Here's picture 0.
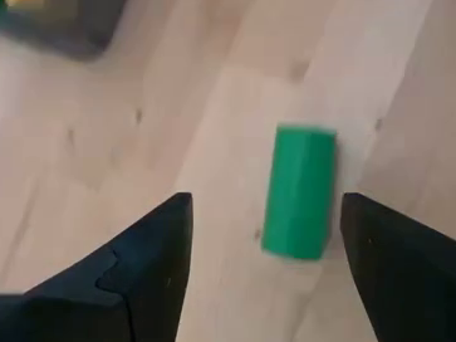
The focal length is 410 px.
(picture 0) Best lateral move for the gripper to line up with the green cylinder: right.
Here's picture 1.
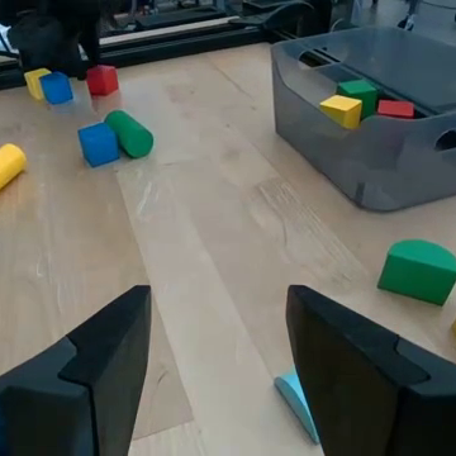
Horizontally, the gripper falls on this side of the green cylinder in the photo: right
